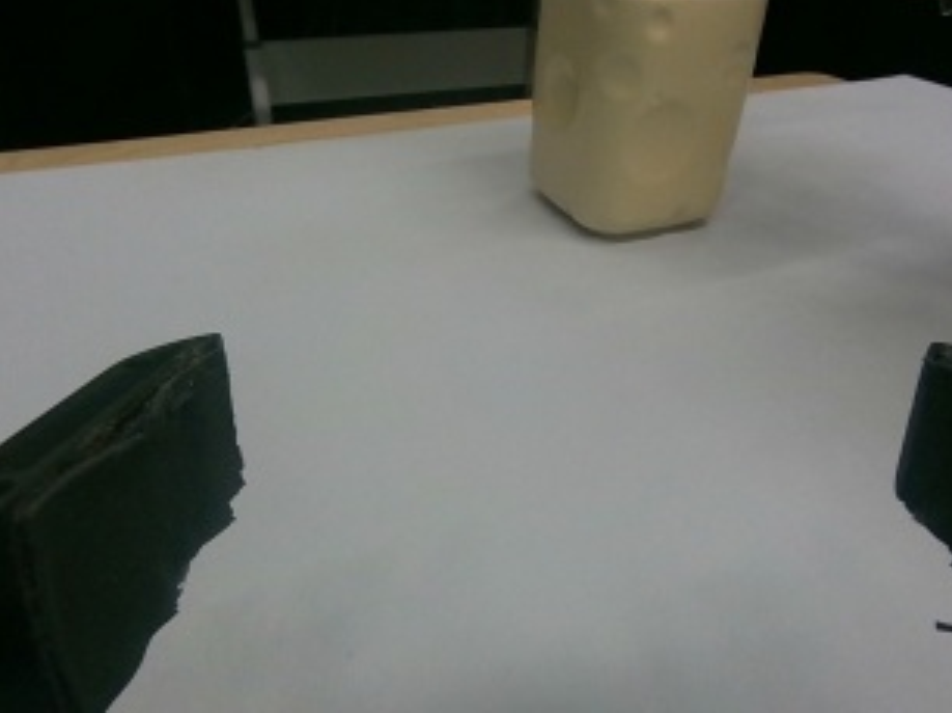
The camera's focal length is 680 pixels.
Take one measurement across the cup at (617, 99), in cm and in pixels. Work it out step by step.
Physical span ≈ 10.0 cm
Edge pixels: (532, 96), (743, 104)
Span in pixels = √((743 − 532)² + (104 − 96)²) = 211 px
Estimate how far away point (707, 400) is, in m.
0.238
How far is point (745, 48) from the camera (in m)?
0.294
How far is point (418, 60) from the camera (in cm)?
176.1
